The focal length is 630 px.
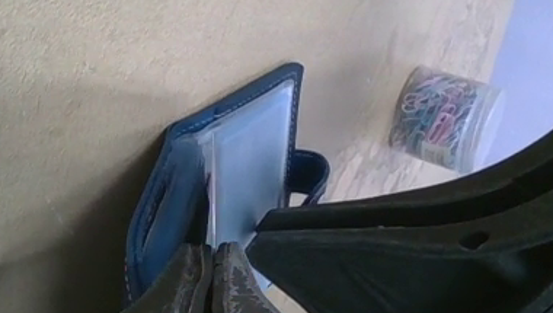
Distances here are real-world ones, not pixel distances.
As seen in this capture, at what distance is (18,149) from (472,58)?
50.4 cm

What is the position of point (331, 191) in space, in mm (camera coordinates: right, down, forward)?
(29, 19, 343)

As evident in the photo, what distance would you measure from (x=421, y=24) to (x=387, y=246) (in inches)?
8.73

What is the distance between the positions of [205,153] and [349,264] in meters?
0.062

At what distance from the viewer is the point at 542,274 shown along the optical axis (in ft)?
0.620

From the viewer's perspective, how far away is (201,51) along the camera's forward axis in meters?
0.187

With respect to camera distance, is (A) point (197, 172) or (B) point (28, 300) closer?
(B) point (28, 300)

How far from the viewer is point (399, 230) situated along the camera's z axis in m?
0.209

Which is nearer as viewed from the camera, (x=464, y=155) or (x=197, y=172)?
(x=197, y=172)

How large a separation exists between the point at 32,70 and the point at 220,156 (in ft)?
0.269

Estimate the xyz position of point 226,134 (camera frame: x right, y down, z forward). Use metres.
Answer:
(-0.017, -0.007, 0.206)

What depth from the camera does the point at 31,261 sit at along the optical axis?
153mm

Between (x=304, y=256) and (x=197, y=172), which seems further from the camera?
(x=304, y=256)

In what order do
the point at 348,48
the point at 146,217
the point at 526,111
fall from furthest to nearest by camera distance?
the point at 526,111 → the point at 348,48 → the point at 146,217

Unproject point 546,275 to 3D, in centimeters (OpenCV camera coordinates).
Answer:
(7.9, 3.5, 18.7)

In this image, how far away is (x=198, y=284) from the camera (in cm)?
11.2

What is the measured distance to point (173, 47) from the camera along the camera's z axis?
0.175m

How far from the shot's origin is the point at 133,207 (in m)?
0.183

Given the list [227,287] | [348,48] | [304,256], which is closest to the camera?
[227,287]

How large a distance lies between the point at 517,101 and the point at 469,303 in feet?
1.842

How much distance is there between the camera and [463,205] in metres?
0.216

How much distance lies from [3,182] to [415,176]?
42.5cm

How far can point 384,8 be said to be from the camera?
1.053 ft
